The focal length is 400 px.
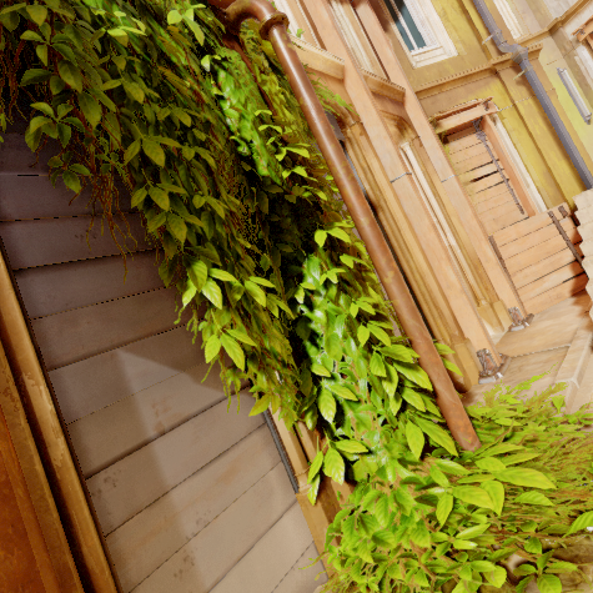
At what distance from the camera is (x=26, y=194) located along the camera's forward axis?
2.22 metres

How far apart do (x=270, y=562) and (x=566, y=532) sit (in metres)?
1.63

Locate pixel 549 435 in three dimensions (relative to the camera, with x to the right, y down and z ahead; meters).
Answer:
(1.92, 1.03, 3.12)

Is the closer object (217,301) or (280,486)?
(217,301)

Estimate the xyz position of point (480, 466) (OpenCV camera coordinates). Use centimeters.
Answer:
(116, 106, 262)

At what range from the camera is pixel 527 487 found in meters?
2.51

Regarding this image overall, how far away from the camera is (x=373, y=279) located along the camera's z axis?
3054 millimetres

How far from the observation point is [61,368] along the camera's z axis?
81.9 inches

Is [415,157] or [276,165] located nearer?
[276,165]

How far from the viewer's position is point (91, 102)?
6.76 ft

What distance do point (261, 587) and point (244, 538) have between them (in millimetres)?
280

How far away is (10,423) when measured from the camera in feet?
5.74

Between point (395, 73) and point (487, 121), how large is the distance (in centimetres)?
205

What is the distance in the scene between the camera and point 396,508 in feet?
8.35

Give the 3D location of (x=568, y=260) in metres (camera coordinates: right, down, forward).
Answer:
(5.01, -0.70, 7.29)

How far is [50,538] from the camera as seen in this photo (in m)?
1.73

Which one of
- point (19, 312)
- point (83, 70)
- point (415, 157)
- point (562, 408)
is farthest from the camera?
point (415, 157)

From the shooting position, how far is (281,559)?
8.61 feet

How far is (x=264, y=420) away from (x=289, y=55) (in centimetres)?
278

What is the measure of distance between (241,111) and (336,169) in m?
0.85

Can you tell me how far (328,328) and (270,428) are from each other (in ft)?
2.65

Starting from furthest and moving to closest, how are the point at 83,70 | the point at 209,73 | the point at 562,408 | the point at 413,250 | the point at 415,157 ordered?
1. the point at 415,157
2. the point at 413,250
3. the point at 562,408
4. the point at 209,73
5. the point at 83,70
